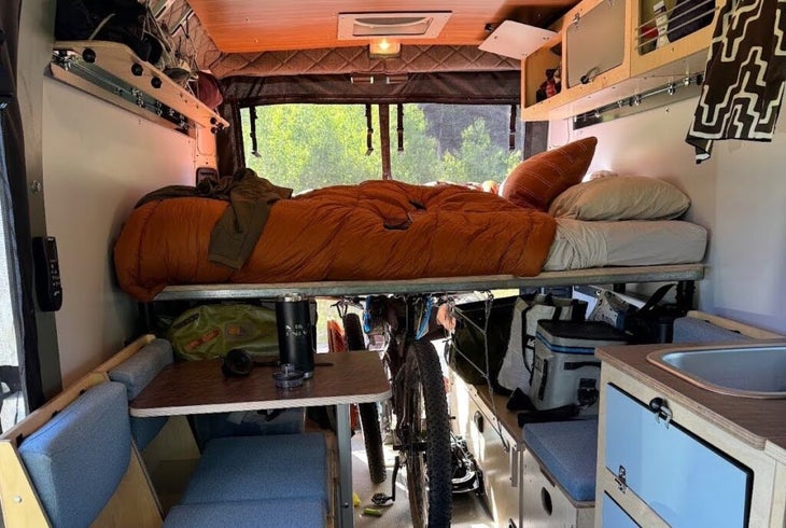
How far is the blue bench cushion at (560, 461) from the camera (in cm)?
165.6
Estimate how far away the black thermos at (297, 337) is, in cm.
173.3
